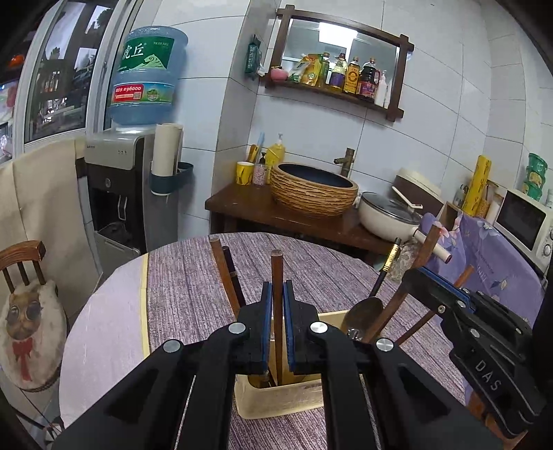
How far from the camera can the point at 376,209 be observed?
719 mm

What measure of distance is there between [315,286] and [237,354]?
416 millimetres

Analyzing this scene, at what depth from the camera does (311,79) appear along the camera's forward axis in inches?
32.18

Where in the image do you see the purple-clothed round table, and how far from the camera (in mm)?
(187, 283), 386 mm

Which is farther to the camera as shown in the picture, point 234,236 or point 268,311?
point 234,236

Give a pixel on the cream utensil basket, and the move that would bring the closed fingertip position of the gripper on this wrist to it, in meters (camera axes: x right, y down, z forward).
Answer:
[277,398], offset (0.000, 0.107, 0.011)

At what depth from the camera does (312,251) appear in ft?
1.960

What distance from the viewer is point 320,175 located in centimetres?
102.3

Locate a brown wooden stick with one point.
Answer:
(277, 277)

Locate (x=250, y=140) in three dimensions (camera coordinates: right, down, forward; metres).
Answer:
(-0.149, -0.507, 1.079)

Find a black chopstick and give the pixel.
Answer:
(386, 268)

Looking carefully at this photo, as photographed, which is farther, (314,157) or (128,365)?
(314,157)

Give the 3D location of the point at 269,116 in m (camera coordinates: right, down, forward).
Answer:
(-0.042, -0.618, 1.010)

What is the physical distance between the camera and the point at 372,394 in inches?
1.99

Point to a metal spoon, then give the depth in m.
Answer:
(363,313), 0.189 m

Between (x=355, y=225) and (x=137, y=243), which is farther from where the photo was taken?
(x=355, y=225)

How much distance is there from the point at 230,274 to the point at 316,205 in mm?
644

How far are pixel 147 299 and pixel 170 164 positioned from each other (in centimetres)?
44.5

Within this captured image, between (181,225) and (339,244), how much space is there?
2.317ft

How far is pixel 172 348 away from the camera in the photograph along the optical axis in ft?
0.210

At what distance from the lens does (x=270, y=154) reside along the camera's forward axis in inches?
40.25

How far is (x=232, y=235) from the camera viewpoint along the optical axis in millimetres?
580
